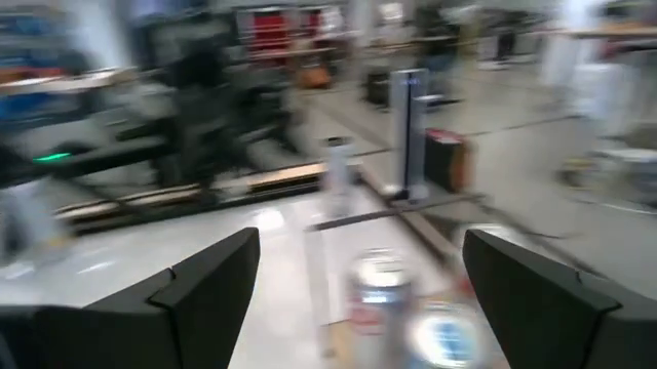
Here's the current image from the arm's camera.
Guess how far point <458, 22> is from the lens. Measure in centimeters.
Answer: 440.7 centimeters, roughly.
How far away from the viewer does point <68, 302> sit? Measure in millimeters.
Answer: Around 515 millimeters.
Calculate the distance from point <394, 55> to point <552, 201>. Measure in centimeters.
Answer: Looks like 321.4 centimeters.
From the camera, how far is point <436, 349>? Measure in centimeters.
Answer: It's 20.3 centimeters away.
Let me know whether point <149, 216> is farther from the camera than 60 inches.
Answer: No
